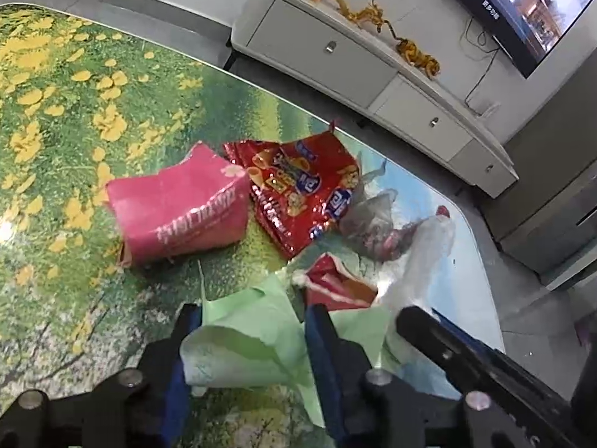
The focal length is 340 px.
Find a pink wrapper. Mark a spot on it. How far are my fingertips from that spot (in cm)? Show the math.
Where the fingertips would meet: at (254, 313), depth ≈ 13.1 cm
Pink wrapper: at (193, 206), depth ≈ 13.9 cm
Forward = object depth − fingertip depth = 13.9 − 13.1 = 0.8 cm
Right of the fingertips ≈ -2.5 cm
Down from the fingertips ≈ -4.2 cm
Total distance = √(forward² + right² + down²) = √(0.8² + (-2.5)² + (-4.2)²) = 5.0 cm
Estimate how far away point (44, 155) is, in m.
0.16
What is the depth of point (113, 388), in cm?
7.2
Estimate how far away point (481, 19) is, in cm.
113.3
